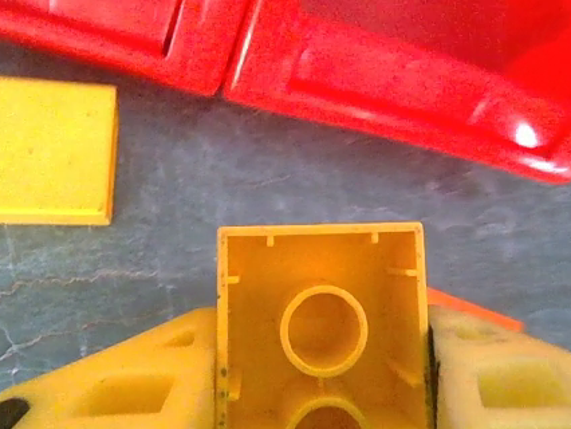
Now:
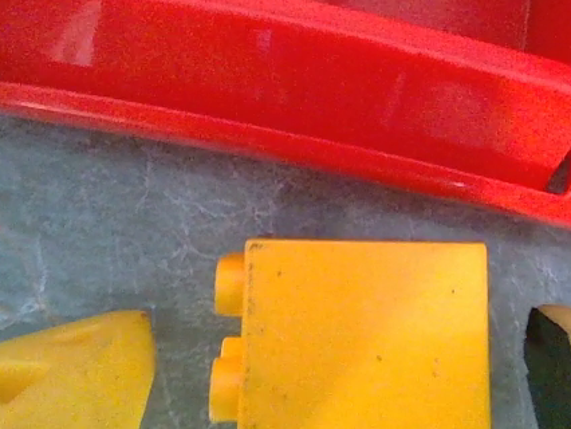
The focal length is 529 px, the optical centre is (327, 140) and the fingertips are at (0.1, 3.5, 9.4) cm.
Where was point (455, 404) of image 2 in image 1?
[82, 182]
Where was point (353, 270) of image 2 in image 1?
[15, 97]
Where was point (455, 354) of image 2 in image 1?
[85, 152]
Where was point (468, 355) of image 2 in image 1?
[95, 154]
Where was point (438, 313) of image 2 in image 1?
[76, 127]
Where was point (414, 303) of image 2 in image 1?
[59, 120]
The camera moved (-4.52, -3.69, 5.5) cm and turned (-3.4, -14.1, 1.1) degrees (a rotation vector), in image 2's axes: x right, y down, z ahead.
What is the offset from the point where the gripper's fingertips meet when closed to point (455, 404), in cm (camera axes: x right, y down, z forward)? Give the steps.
Match in image 1: (82, 182)
Lens distortion: small
Corrected for the turn = (82, 182) rotated by (3.4, 14.1, -1.1) degrees = (228, 152)
Disparity in y = 152 − 404 = -252 px
Pixels from centre = 152 − 140 = 12 px
Depth = (focal length × move down − pixels from centre × move ahead) / disparity = (529 × (-3.69) − 12 × 5.5) / (-252) = (-1952.01 − 66) / (-252) = -2018.01 / (-252) = 8.0 cm
Right of the camera = (x − centre x) × depth / focal length = (455 − 327) × 8.0 / 529 = 1.9 cm
Down from the camera = (y − centre y) × depth / focal length = (404 − 140) × 8.0 / 529 = 4.0 cm
From the fingertips = (right, down, depth) − fingertips = (1.9, 4.0, 8.0) − (0.1, 3.5, 9.4) = (1.8, 0.5, -1.4) cm
Between the fingers? yes
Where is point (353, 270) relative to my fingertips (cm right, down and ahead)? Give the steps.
Match in image 1: (15, 97)
Lens distortion: small
Corrected for the turn = (15, 97) rotated by (3.4, 14.1, -1.1) degrees = (169, 75)
Disparity in y = 75 − 270 = -195 px
Pixels from centre = 75 − 140 = -65 px
Depth = (focal length × move down − pixels from centre × move ahead) / disparity = (529 × (-3.69) − (-65) × 5.5) / (-195) = (-1952.01 − (-357.5)) / (-195) = -1594.51 / (-195) = 8.2 cm
Right of the camera = (x − centre x) × depth / focal length = (353 − 327) × 8.2 / 529 = 0.4 cm
Down from the camera = (y − centre y) × depth / focal length = (270 − 140) × 8.2 / 529 = 2.0 cm
From the fingertips = (right, down, depth) − fingertips = (0.4, 2.0, 8.2) − (0.1, 3.5, 9.4) = (0.3, -1.5, -1.2) cm
Between the fingers? no
